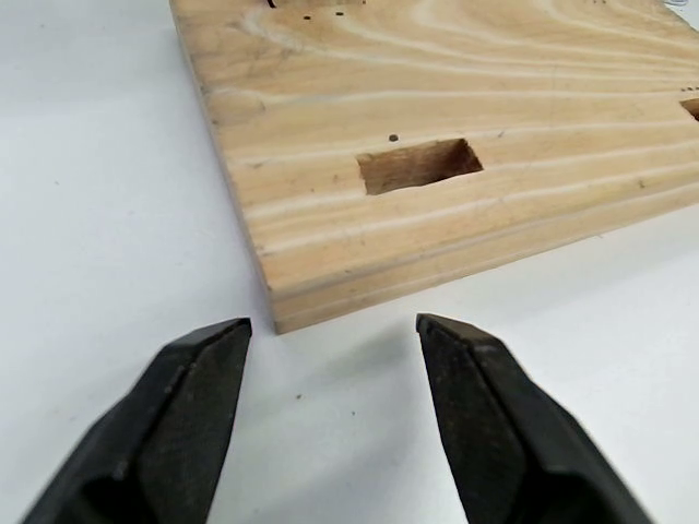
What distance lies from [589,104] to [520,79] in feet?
0.098

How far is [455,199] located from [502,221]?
0.050 ft

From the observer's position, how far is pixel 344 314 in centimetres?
11.2

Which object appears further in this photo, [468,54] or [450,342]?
[468,54]

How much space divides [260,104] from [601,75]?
15.0 centimetres

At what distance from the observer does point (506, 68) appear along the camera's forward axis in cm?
13.6

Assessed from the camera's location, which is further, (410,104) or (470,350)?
(410,104)

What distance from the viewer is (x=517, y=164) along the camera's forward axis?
112mm

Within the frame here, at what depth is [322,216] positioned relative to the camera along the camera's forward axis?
91mm

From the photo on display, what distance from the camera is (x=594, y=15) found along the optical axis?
0.559ft

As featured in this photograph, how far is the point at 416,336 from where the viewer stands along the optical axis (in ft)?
0.353

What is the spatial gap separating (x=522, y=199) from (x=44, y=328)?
0.152m

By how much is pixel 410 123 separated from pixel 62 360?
13.0 cm

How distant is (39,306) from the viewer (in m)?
0.102

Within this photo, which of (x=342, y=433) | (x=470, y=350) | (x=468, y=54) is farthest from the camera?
(x=468, y=54)

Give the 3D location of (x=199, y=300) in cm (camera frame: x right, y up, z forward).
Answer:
(-4.7, -0.4, 10.7)

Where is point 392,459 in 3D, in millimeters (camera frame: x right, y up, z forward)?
(14, -49, 95)

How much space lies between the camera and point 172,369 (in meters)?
0.065

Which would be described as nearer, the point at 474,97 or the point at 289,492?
the point at 289,492

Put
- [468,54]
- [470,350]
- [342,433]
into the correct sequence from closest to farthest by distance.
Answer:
[470,350] → [342,433] → [468,54]

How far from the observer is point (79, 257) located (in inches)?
4.32

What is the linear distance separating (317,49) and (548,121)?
0.298 feet

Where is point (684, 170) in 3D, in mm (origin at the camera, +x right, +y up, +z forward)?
(131, 46, 126)
